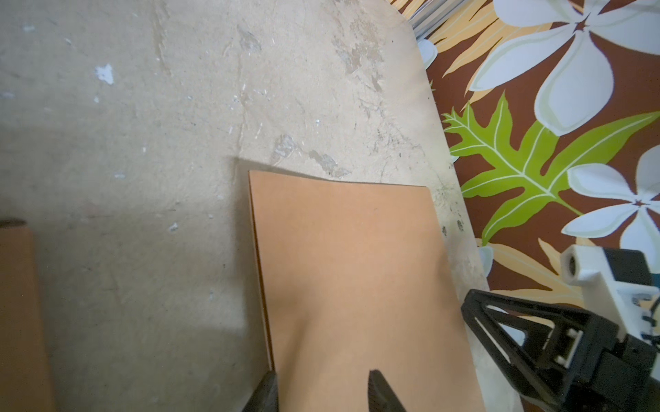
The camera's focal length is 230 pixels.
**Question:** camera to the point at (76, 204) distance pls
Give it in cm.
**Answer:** 8.2 cm

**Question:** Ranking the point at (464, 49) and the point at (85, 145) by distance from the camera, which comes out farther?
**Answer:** The point at (464, 49)

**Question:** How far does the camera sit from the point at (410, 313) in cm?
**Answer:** 18.0 cm

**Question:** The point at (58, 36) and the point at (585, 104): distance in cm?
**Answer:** 50.5 cm

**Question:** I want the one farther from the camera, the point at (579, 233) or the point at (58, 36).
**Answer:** The point at (579, 233)

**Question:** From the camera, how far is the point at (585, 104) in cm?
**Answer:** 30.9 cm

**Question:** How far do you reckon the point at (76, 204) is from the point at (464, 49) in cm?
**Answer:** 53.6 cm

